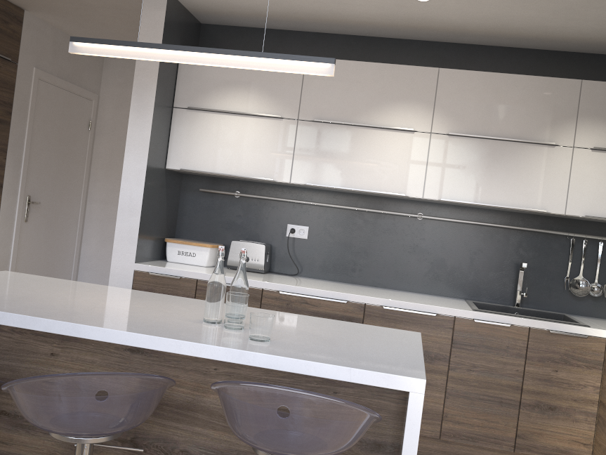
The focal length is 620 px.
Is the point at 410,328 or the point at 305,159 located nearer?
the point at 410,328

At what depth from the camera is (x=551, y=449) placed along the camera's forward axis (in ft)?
11.0

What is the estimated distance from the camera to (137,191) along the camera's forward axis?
12.3 ft

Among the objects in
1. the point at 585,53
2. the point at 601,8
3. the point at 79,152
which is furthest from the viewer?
the point at 79,152

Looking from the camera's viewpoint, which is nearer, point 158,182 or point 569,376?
point 569,376

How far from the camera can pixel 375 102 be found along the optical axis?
380 cm

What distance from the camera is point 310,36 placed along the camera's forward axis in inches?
165

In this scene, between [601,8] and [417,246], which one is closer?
[601,8]

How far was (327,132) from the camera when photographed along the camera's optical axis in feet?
12.6

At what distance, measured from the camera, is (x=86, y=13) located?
4.45 meters

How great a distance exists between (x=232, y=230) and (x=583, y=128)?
2.30 m

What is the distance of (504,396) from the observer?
134 inches

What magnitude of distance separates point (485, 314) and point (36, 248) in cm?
358

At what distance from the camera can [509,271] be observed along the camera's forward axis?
3968 mm

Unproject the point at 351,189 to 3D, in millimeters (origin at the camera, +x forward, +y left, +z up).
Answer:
(3809, -297, 230)

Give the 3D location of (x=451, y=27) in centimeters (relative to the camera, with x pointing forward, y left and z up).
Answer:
(375, -90, 121)

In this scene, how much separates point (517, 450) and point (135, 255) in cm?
244

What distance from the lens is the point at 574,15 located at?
3304mm

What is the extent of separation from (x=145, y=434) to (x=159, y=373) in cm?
21

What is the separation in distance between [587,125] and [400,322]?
1582 mm

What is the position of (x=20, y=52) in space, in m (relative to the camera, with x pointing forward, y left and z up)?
(4.56, 2.06, 1.28)

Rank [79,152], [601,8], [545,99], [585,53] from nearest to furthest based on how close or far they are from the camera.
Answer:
[601,8], [545,99], [585,53], [79,152]

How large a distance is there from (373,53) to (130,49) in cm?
221
